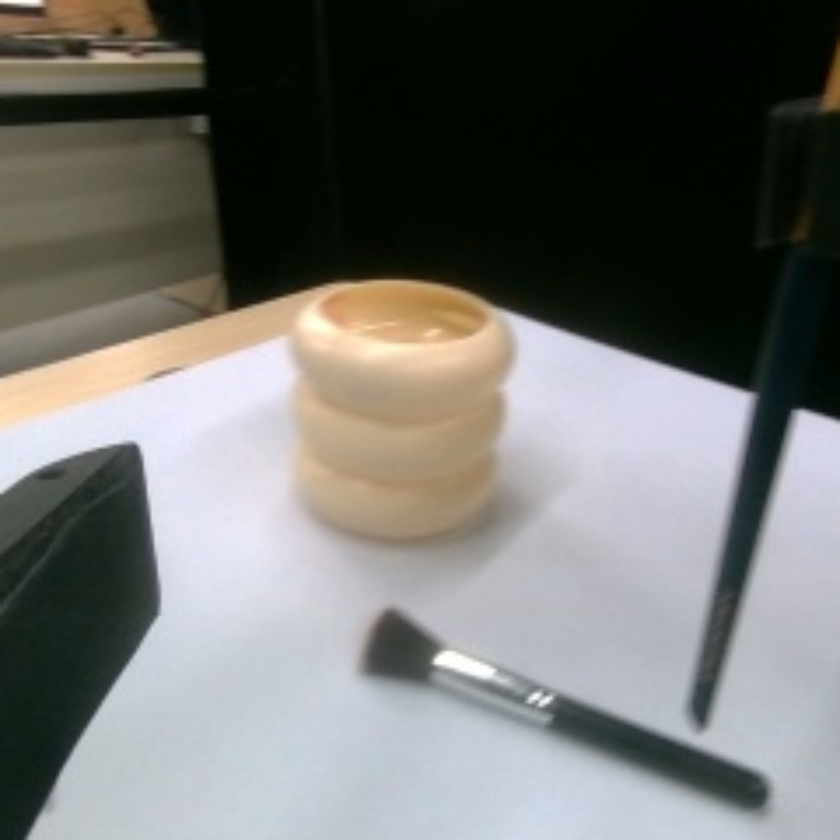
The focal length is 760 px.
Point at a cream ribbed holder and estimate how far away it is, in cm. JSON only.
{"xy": [425, 435], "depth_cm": 32.8}
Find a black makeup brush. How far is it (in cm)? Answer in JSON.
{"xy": [407, 656], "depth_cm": 28.1}
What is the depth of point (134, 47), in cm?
174.9
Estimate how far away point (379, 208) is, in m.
1.426
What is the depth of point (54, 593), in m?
0.070
